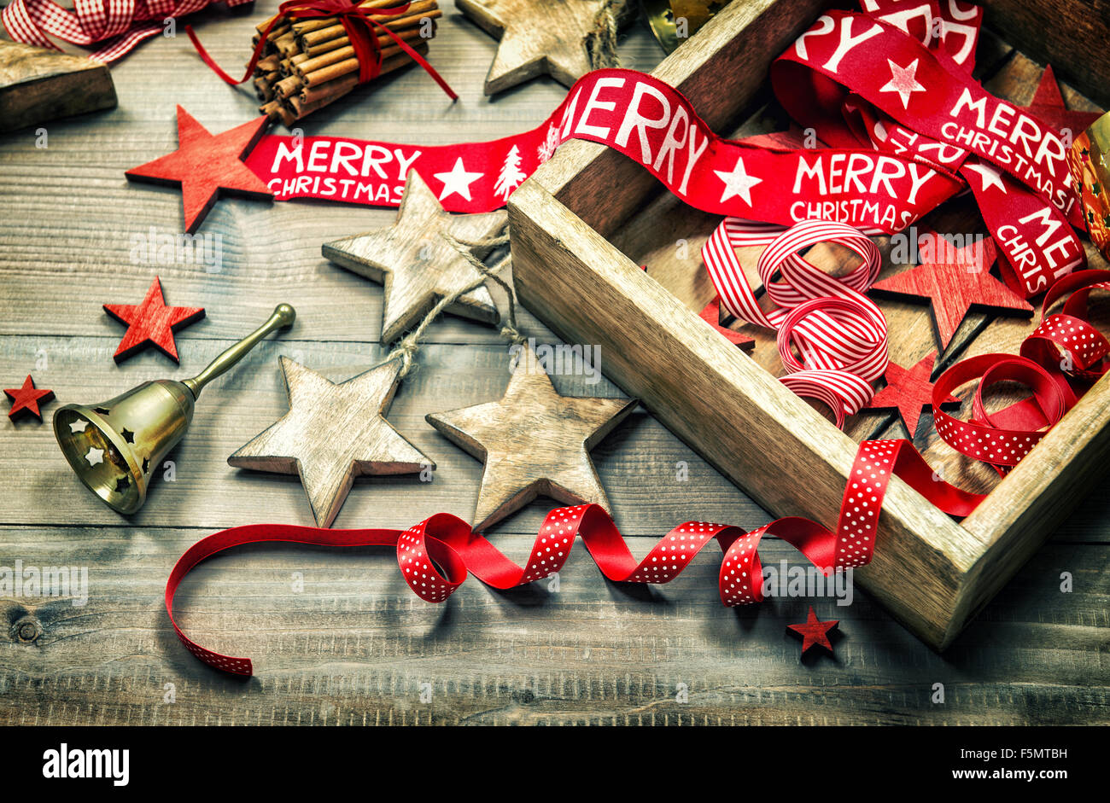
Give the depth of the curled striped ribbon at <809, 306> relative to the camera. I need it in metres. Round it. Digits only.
0.63
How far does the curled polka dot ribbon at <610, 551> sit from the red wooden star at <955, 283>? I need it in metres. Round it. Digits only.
0.18
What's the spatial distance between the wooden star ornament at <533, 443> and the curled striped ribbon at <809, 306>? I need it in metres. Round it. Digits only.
0.12
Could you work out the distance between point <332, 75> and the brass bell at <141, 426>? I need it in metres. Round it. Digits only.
0.19
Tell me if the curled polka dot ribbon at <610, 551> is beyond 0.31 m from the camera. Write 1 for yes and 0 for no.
1
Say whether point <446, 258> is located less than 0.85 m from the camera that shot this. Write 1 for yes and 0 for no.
1
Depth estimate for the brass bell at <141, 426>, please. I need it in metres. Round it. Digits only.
0.60
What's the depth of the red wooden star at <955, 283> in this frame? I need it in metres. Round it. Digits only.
0.65
